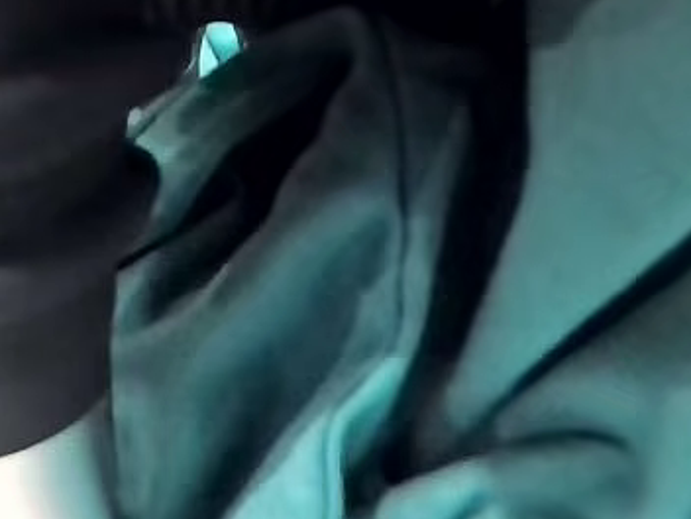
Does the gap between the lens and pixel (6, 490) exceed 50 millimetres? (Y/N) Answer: Y
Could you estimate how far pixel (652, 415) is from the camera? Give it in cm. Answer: 7.0 centimetres
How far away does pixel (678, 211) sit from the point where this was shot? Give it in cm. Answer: 7.7 centimetres
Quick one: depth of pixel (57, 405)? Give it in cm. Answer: 7.1 centimetres
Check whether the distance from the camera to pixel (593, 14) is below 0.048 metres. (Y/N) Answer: N
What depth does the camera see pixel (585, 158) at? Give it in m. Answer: 0.100 metres
